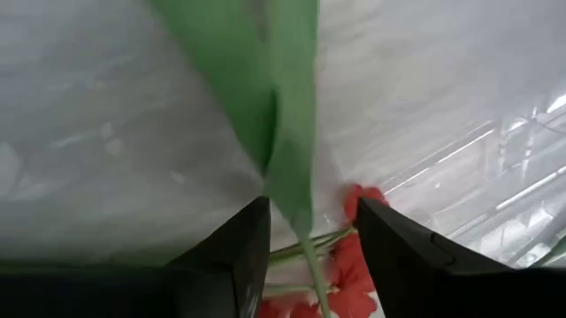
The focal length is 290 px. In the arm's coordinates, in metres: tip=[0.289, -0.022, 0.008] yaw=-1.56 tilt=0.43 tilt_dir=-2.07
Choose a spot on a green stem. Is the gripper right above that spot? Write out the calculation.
Green stem: at (296, 168)
Where the gripper would land: (305, 196)
Error right in the image ~ -0.005 m
Error up in the image ~ 0.014 m
Image right, in the arm's axes = (cos(yaw), sin(yaw)) = (cos(-1.56), sin(-1.56)) = (0.011, -1.000)
Image up, in the arm's axes = (-sin(yaw), cos(yaw)) = (1.000, 0.011)
Move = error right * image right + error up * image up = -0.005 * (0.011, -1.000) + 0.014 * (1.000, 0.011) = (0.014, 0.005) m
Goal = tip + move = (0.289, -0.022) + (0.014, 0.005) = (0.303, -0.017) m
Distance to move = sqrt(0.014**2 + 0.005**2) = 0.015 m
Lined up (within 0.02 m)? 0.015 < 0.02, so yes
